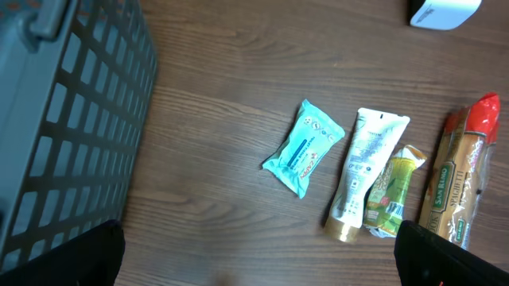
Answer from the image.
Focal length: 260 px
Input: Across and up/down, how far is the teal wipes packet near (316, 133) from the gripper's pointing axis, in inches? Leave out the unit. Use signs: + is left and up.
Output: [-3.7, -3.4]
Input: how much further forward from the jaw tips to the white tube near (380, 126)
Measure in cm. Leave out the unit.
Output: 30.5
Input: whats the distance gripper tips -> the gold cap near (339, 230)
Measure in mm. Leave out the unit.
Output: 309
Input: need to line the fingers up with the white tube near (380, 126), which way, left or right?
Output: right
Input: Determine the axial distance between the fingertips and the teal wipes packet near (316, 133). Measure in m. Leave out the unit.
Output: 0.289
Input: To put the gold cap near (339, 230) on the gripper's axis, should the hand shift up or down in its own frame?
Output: down
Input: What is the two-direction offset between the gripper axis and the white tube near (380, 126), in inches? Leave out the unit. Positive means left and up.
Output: [-7.7, -3.2]
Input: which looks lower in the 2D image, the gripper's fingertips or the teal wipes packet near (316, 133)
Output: the gripper's fingertips
